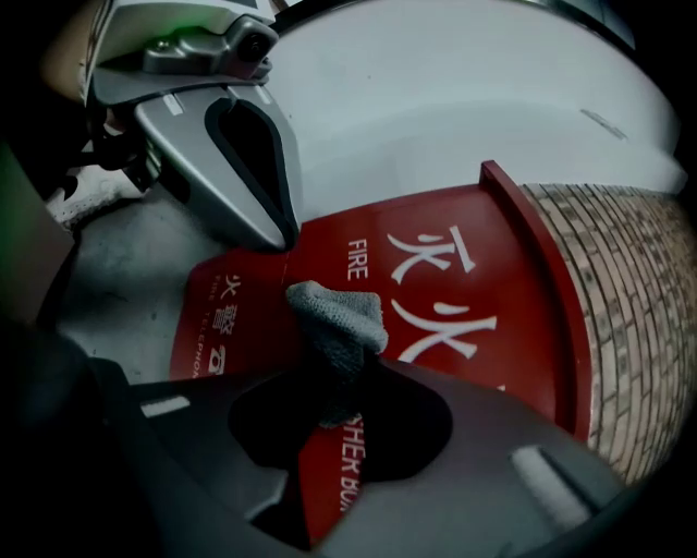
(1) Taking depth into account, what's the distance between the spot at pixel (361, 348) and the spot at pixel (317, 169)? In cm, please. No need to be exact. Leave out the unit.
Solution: 38
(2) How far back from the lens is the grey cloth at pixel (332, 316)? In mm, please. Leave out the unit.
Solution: 98
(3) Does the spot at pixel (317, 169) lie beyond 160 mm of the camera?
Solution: Yes.
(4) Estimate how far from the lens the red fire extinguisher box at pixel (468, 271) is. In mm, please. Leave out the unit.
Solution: 101
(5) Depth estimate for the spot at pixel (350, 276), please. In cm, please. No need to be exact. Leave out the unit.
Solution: 14
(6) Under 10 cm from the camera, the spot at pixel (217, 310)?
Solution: No.
